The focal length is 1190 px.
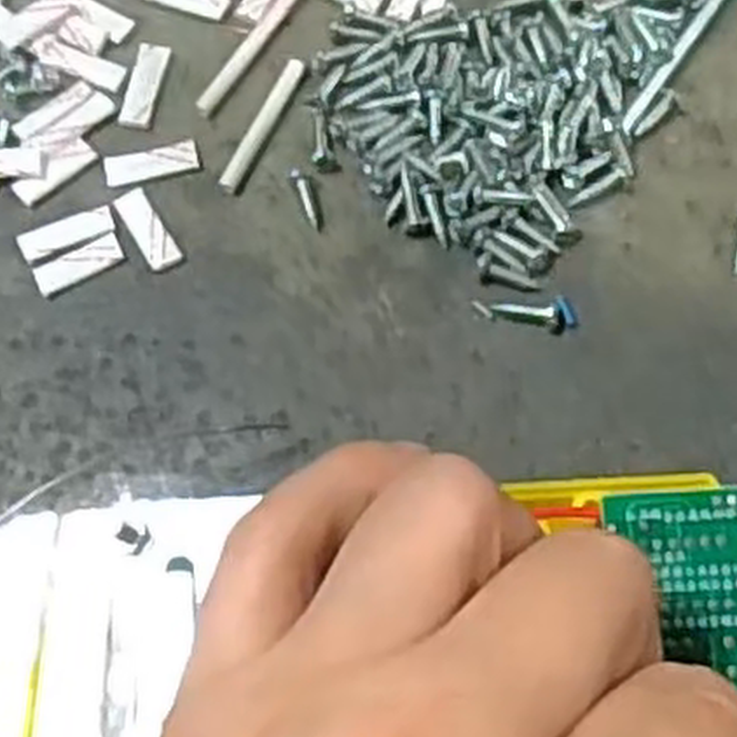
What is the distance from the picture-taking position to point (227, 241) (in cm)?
26.2

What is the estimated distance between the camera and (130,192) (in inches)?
10.43

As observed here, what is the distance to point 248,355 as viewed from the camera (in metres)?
0.252

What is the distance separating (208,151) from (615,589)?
15.0 centimetres

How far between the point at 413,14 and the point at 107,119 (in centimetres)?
7.6

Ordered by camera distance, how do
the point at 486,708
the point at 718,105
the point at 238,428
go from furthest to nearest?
the point at 718,105 > the point at 238,428 > the point at 486,708

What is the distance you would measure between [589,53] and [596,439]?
0.091 metres

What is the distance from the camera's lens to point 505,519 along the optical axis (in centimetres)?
16.8

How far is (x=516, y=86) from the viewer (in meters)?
0.268

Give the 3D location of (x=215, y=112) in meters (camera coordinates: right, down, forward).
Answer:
(-0.035, -0.059, 0.272)

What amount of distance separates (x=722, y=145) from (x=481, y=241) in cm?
6.1

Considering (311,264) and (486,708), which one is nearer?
(486,708)

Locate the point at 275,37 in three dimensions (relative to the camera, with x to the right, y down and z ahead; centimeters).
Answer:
(-2.2, -7.9, 27.8)

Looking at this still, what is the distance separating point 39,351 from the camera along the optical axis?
0.254 m

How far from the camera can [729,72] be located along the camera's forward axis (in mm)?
274

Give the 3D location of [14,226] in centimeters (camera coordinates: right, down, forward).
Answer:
(-7.9, -3.2, 26.3)

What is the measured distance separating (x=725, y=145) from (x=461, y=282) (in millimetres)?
70

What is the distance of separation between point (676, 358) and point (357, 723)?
0.448 ft

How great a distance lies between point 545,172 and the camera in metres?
0.261

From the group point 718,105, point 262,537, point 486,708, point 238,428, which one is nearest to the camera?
point 486,708

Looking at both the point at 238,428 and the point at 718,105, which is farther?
the point at 718,105

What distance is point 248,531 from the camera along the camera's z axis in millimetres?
172
